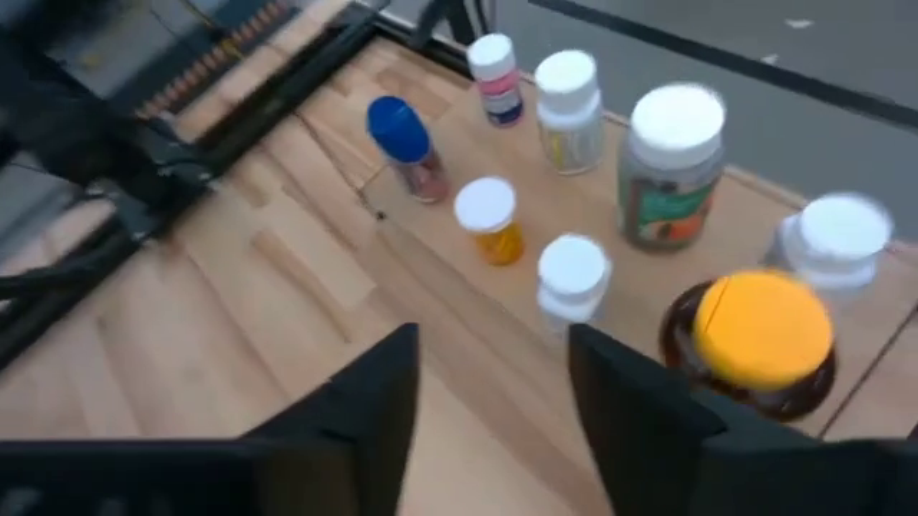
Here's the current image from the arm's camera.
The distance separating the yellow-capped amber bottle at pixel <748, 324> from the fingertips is 13.3cm.
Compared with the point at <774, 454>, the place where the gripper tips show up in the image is higher.
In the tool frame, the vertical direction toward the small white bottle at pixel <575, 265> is down.
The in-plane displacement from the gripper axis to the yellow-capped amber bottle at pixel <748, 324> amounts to 10.8cm to the right and 3.4cm down.
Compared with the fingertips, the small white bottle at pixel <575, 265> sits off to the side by 6.1cm to the right.
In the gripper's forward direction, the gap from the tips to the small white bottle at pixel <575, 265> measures 16.3cm.
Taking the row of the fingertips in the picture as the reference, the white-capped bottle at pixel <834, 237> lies above it.
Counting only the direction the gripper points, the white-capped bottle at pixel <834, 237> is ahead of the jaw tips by 13.6cm.
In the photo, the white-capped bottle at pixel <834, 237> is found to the right of the gripper.
